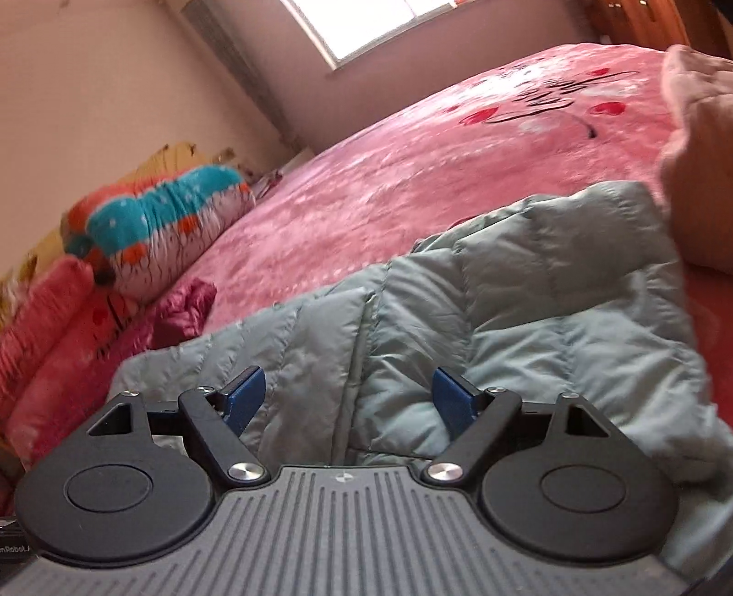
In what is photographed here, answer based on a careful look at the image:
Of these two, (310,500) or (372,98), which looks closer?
(310,500)

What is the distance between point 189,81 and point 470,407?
261.1 centimetres

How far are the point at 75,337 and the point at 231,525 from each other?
983 millimetres

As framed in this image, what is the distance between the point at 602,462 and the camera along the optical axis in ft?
0.177

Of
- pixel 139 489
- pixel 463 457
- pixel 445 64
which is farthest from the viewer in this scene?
pixel 445 64

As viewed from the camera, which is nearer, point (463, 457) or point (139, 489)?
point (139, 489)

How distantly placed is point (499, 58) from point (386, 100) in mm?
782

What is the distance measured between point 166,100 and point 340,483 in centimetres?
241.4

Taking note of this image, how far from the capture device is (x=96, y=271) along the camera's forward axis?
72.8cm

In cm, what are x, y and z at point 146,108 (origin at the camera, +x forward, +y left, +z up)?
(148.7, 133.8, 117.1)

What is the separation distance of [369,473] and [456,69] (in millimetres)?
2246

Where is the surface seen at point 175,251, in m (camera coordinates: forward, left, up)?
(0.941, 0.601, 0.160)

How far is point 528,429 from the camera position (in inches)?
3.19

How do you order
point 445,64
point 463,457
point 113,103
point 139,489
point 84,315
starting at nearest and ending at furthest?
point 139,489 → point 463,457 → point 84,315 → point 113,103 → point 445,64

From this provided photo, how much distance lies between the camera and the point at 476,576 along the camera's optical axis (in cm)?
3.7

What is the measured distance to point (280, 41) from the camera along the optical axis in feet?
5.695

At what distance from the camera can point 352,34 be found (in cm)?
167.5

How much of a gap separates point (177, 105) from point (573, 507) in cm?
246.3

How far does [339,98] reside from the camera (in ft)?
6.498

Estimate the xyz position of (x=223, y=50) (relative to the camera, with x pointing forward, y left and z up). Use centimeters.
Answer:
(171.5, 99.7, 173.6)

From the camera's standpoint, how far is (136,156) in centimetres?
143.4

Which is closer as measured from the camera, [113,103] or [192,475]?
[192,475]

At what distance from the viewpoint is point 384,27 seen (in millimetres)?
1605
